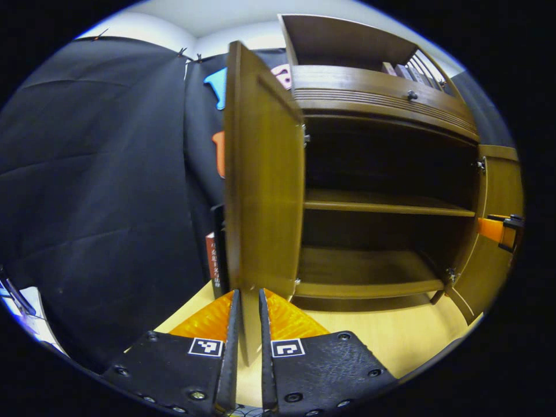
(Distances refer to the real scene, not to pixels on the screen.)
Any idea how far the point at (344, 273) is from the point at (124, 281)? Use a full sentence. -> As the crow flies, the point at (344, 273) to the point at (124, 281) is 80.3 centimeters.
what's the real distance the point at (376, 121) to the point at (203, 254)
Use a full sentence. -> As the crow flies, the point at (376, 121) to the point at (203, 254) is 93.2 centimeters.
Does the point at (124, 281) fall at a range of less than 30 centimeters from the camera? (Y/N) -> N
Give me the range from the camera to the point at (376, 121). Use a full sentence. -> Seen from the camera, the point at (376, 121) lies at a depth of 28.4 centimeters.
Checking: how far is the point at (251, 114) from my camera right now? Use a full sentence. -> The depth of the point at (251, 114) is 13.1 centimeters.
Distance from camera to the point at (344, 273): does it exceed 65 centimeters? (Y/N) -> N
